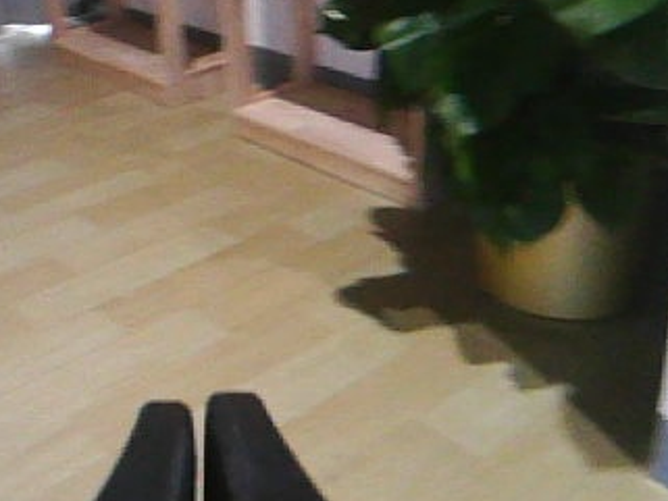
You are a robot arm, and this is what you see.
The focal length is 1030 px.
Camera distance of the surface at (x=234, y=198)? ~2.33 m
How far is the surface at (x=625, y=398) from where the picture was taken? ~1.71 m
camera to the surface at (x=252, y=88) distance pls ~2.67 m
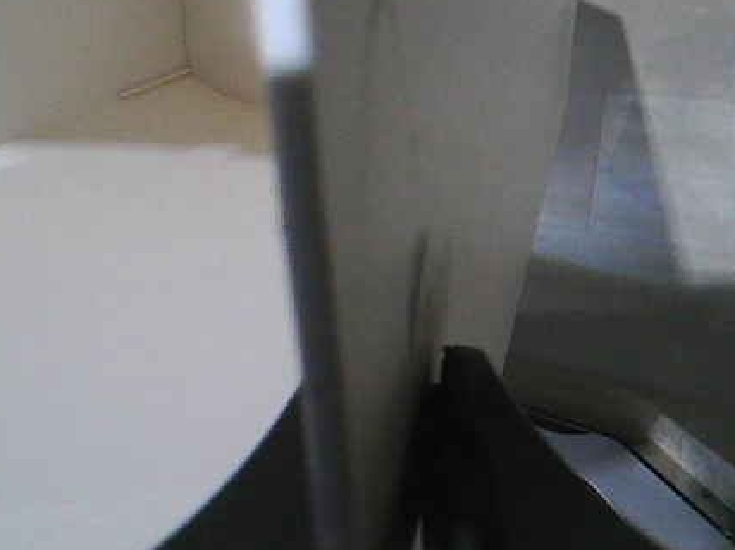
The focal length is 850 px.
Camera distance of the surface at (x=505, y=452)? ~0.09 m
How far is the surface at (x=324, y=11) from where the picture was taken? ~0.08 m
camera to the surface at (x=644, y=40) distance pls ~0.70 m
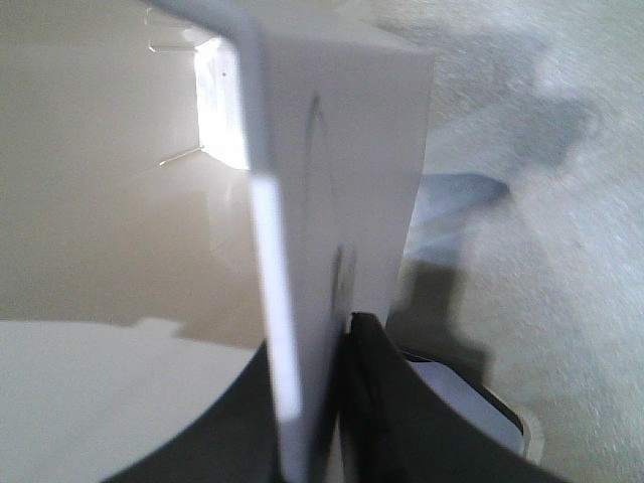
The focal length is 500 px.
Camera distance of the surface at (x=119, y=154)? ~0.44 m
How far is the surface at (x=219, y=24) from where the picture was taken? ~0.07 m
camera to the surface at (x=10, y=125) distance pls ~0.33 m
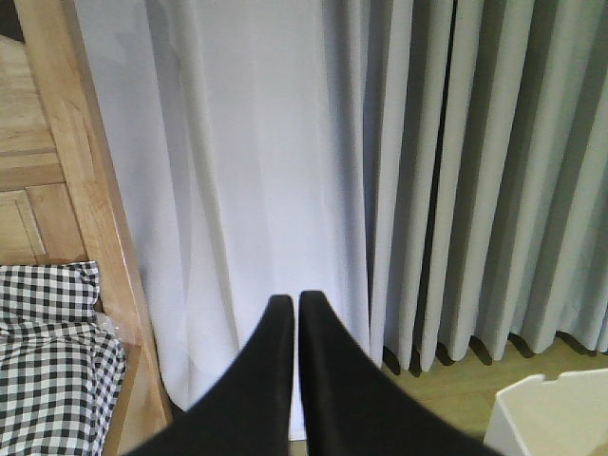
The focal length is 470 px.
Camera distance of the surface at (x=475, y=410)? ~1.20 m
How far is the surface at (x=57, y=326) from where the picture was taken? ~0.75 m
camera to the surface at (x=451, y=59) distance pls ~0.93 m
